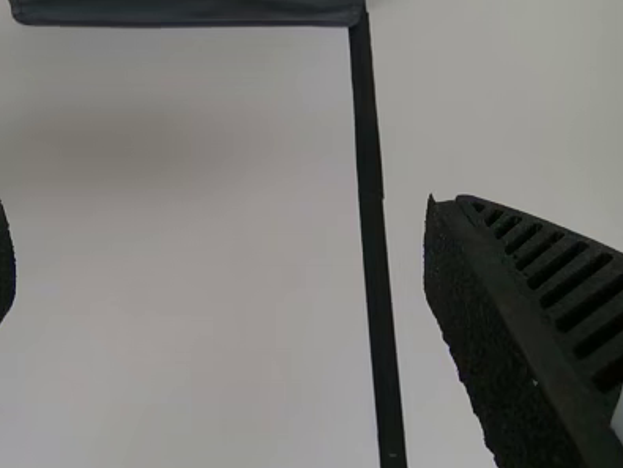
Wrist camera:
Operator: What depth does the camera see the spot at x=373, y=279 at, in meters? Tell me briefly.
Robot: Approximately 0.452 metres.
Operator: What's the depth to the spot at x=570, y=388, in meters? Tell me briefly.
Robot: It's roughly 0.074 metres from the lens.
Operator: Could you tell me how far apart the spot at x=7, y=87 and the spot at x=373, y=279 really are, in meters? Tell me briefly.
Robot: Roughly 0.324 metres.
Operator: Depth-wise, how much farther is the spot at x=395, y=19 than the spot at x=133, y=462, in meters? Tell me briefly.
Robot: The spot at x=395, y=19 is 0.142 metres farther back.
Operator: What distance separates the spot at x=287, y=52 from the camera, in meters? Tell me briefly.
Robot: I'd say 0.510 metres.
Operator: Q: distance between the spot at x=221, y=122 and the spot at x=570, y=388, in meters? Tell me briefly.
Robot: 0.432 metres or so.
